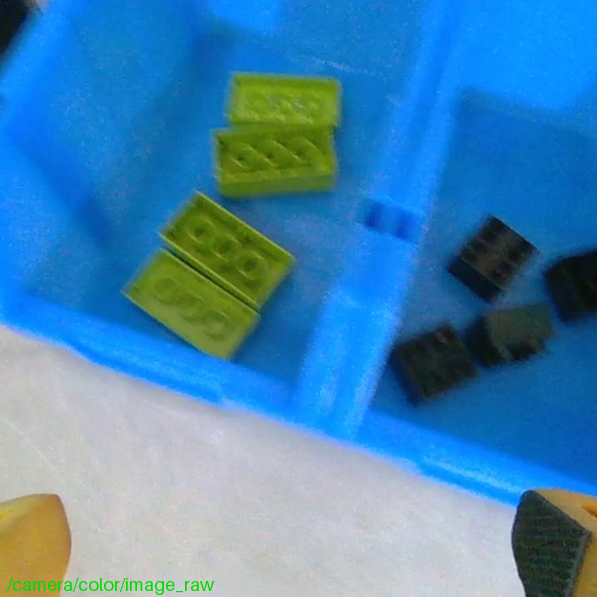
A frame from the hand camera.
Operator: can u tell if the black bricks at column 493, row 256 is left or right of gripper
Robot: right
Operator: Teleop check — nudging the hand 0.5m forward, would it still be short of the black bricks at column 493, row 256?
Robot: no
